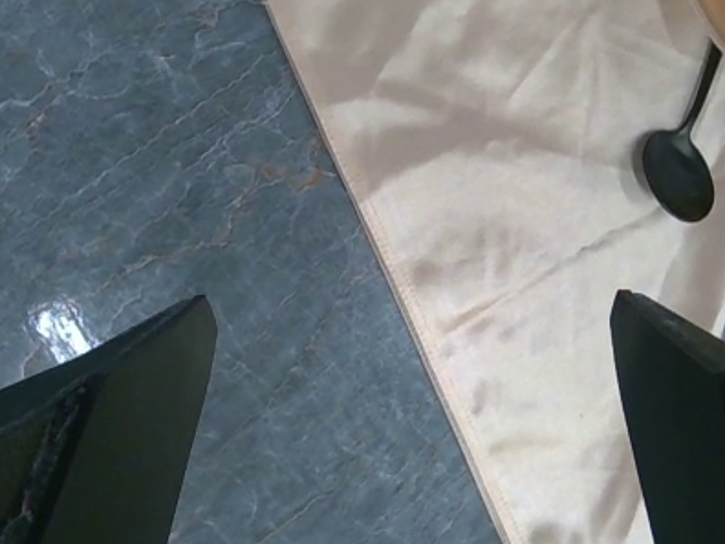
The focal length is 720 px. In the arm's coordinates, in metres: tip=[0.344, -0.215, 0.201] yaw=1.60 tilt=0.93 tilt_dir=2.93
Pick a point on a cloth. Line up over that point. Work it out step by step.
Cloth: pixel (487, 19)
Spot straight below the gripper: (292, 272)
Error right in the picture ≈ 0.097 m
Error up in the picture ≈ 0.123 m
Picture right, in the arm's axes = (cos(yaw), sin(yaw)) = (cos(1.60), sin(1.60)) = (-0.029, 1.000)
Picture up, in the arm's axes = (-sin(yaw), cos(yaw)) = (-1.000, -0.029)
Move = error right * picture right + error up * picture up = 0.097 * (-0.029, 1.000) + 0.123 * (-1.000, -0.029) = (-0.126, 0.093) m
Target = tip + move = (0.344, -0.215) + (-0.126, 0.093) = (0.218, -0.122) m
Length of the move = sqrt((-0.126)^2 + 0.093^2) = 0.157 m
Lined up to begin with (within 0.02 m)? 0.157 >= 0.02, so no
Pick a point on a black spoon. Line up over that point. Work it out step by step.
Black spoon: pixel (678, 176)
Spot straight below the gripper: (292, 272)
Error right in the picture ≈ 0.199 m
Error up in the picture ≈ 0.046 m
Picture right, in the arm's axes = (cos(yaw), sin(yaw)) = (cos(1.60), sin(1.60)) = (-0.029, 1.000)
Picture up, in the arm's axes = (-sin(yaw), cos(yaw)) = (-1.000, -0.029)
Move = error right * picture right + error up * picture up = 0.199 * (-0.029, 1.000) + 0.046 * (-1.000, -0.029) = (-0.052, 0.198) m
Target = tip + move = (0.344, -0.215) + (-0.052, 0.198) = (0.292, -0.017) m
Length of the move = sqrt((-0.052)^2 + 0.198^2) = 0.205 m
Lined up to begin with (within 0.02 m)? 0.205 >= 0.02, so no
